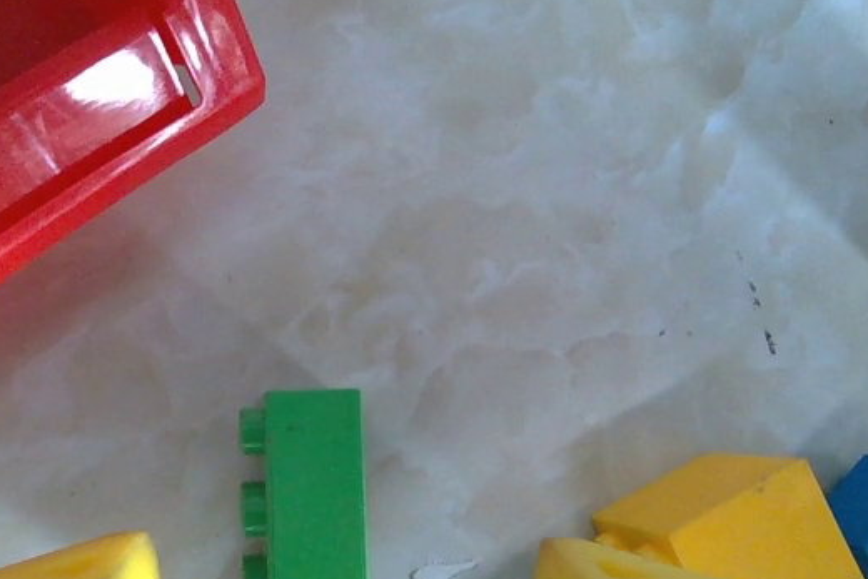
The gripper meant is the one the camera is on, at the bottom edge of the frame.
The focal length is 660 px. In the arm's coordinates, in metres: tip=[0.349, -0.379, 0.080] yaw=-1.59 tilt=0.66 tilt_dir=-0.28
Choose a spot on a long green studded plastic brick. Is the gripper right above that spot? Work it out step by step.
Long green studded plastic brick: pixel (312, 556)
Going straight down, the gripper lands at: (313, 539)
Gap right in the image ~ 0.000 m
Gap up in the image ~ -0.003 m
Image right, in the arm's axes = (cos(yaw), sin(yaw)) = (cos(-1.59), sin(-1.59)) = (-0.019, -1.000)
Image up, in the arm's axes = (-sin(yaw), cos(yaw)) = (1.000, -0.019)
Move = gap right * image right + gap up * image up = 0.000 * (-0.019, -1.000) + (-0.003) * (1.000, -0.019) = (-0.003, 0.000) m
Target = tip + move = (0.349, -0.379) + (-0.003, 0.000) = (0.346, -0.379) m
Distance to move = sqrt((-0.003)**2 + 0.000**2) = 0.003 m
Lined up (within 0.02 m)? 0.003 < 0.02, so yes
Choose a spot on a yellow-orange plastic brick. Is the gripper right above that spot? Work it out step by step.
Yellow-orange plastic brick: pixel (728, 524)
Going straight down, the gripper lands at: (313, 539)
Gap right in the image ~ 0.088 m
Gap up in the image ~ 0.002 m
Image right, in the arm's axes = (cos(yaw), sin(yaw)) = (cos(-1.59), sin(-1.59)) = (-0.019, -1.000)
Image up, in the arm's axes = (-sin(yaw), cos(yaw)) = (1.000, -0.019)
Move = gap right * image right + gap up * image up = 0.088 * (-0.019, -1.000) + 0.002 * (1.000, -0.019) = (0.000, -0.088) m
Target = tip + move = (0.349, -0.379) + (0.000, -0.088) = (0.349, -0.467) m
Distance to move = sqrt(0.000**2 + (-0.088)**2) = 0.088 m
Lined up (within 0.02 m)? 0.088 >= 0.02, so no
